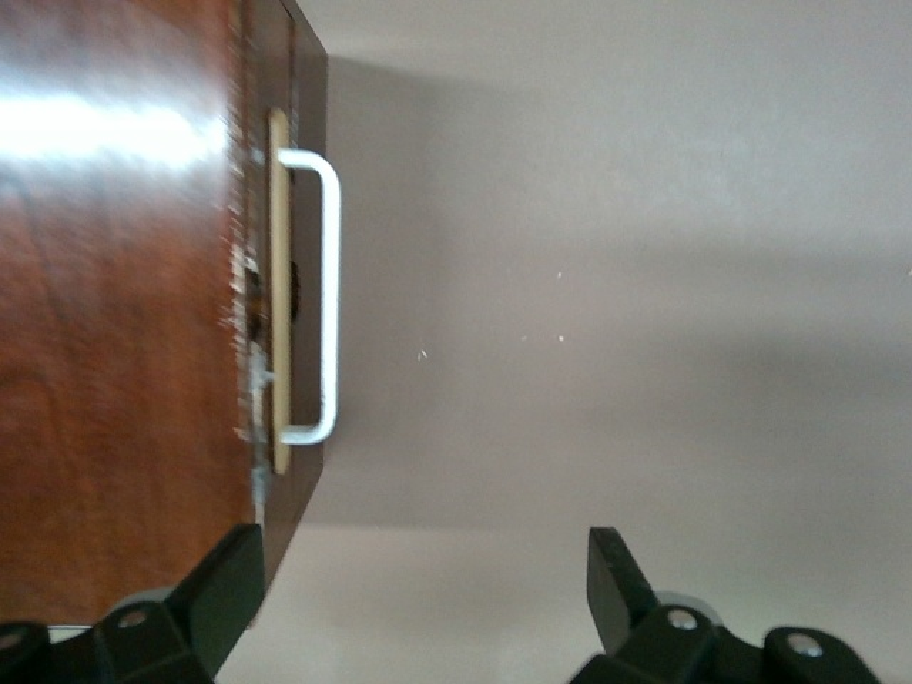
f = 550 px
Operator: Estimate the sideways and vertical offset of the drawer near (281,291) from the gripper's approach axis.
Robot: left 8.8 cm / up 8.1 cm
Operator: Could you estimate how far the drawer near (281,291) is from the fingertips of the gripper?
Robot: 18.9 cm
